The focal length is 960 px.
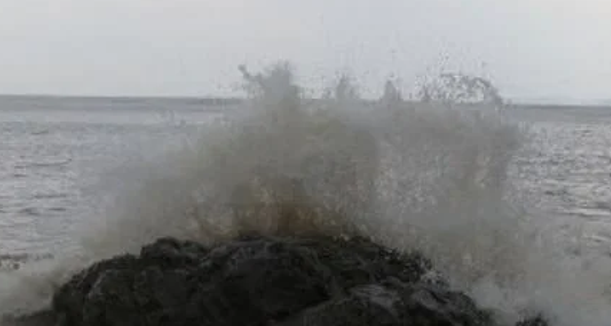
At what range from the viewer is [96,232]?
25.3ft

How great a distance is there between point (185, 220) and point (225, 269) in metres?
1.69

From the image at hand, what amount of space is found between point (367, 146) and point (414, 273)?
1.32 metres

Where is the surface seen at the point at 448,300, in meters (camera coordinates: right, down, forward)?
(0.81, 0.78, 5.38)

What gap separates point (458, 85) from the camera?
8.08 meters

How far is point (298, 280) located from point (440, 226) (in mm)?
2195

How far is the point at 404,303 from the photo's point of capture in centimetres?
515

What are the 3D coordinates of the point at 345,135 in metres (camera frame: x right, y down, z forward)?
(0.31, -0.21, 7.50)

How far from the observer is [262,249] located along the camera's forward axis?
578cm

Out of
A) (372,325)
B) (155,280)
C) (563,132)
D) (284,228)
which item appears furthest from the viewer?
(563,132)

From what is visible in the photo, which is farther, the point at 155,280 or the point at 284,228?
the point at 284,228

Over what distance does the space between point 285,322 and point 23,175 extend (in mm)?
16798

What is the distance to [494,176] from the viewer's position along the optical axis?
310 inches

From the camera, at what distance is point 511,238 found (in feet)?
25.2

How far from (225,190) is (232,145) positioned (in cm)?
38

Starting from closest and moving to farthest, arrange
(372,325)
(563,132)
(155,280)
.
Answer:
(372,325)
(155,280)
(563,132)

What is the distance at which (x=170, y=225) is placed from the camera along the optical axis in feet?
24.3

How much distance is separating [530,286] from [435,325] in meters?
2.61

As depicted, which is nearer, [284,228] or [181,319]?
[181,319]

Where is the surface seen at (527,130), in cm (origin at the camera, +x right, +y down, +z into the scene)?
(185, -27, 802)

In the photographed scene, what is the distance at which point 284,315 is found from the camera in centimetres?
557

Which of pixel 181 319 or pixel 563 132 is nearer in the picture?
pixel 181 319

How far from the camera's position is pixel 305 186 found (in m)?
7.27
